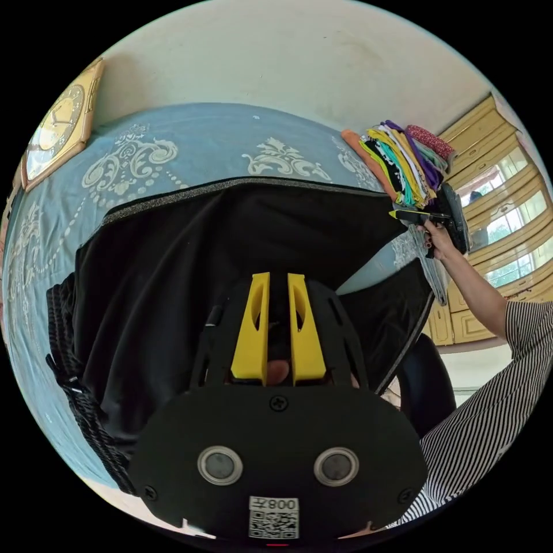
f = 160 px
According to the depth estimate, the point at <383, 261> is 0.386 m from the camera.
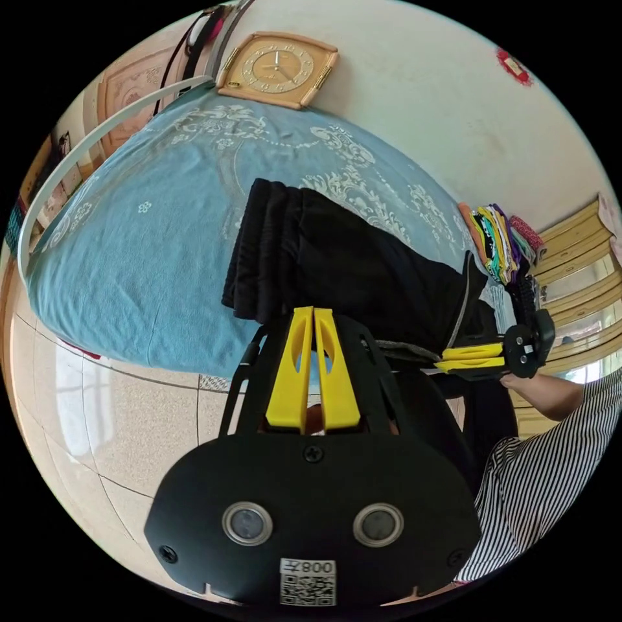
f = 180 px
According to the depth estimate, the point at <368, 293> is 0.257 m from the camera.
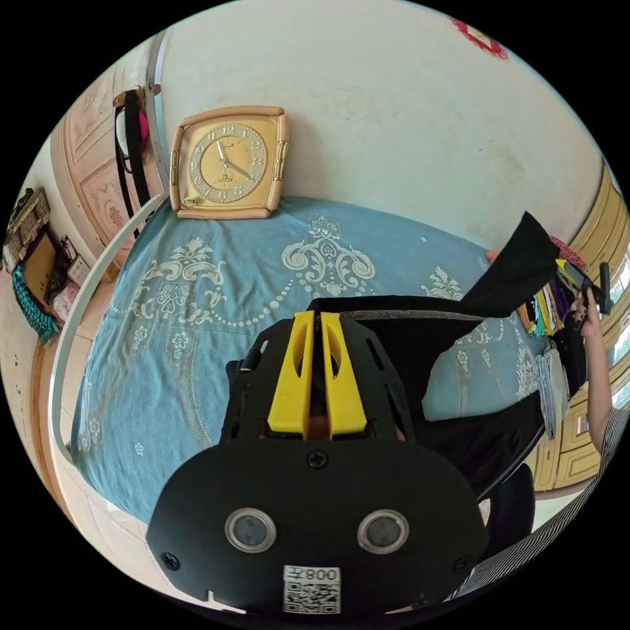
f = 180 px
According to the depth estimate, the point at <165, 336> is 0.306 m from the camera.
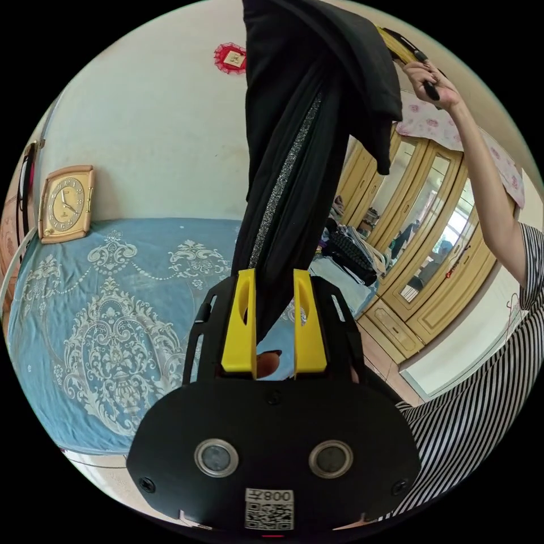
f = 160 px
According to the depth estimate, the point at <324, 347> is 0.069 m from the camera.
